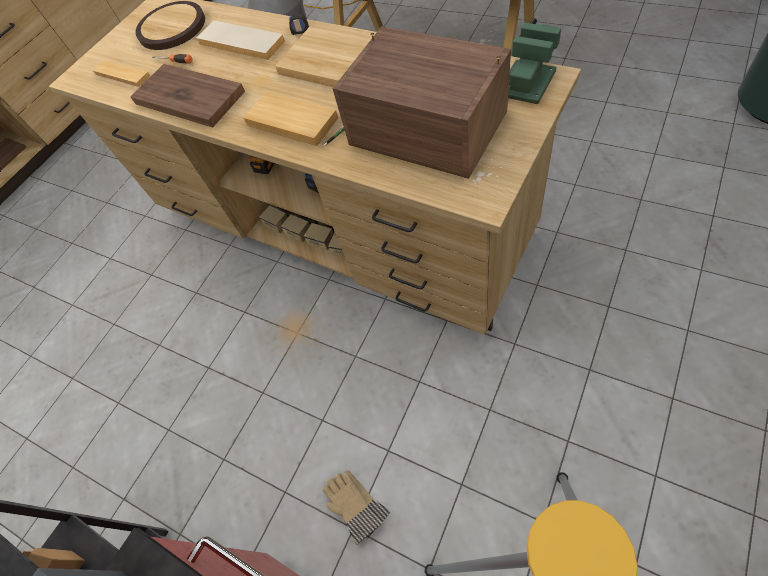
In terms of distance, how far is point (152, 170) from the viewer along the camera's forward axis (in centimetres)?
233.7

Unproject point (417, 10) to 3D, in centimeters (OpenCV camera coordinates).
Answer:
(22.7, -188.4, 341.4)

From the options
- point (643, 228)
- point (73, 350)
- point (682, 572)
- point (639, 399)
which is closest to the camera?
point (682, 572)

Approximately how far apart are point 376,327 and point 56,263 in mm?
1866

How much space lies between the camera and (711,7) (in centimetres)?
296.0

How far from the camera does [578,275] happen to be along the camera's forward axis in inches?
87.48

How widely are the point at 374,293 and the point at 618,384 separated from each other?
3.576 ft

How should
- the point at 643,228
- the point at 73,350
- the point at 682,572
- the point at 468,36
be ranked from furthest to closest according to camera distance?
the point at 468,36 > the point at 73,350 > the point at 643,228 > the point at 682,572

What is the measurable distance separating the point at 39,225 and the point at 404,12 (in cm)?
267.7

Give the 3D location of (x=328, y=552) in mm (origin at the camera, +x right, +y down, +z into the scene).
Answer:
(-201, 959, 1824)

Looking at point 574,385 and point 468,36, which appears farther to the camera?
point 468,36

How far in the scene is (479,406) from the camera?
6.572 ft

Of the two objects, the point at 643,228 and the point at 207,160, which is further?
the point at 643,228

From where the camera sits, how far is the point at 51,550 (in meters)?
1.351

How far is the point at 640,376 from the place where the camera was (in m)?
1.961

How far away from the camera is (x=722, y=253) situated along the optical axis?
7.104 ft

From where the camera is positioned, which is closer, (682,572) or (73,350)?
(682,572)

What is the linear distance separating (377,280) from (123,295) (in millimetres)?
1388

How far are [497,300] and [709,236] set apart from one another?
3.401 ft

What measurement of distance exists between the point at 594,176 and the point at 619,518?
5.099ft

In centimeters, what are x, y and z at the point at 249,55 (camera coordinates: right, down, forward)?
(-52.7, -91.1, 197.1)

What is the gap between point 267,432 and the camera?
6.850 ft

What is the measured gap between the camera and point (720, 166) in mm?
2392
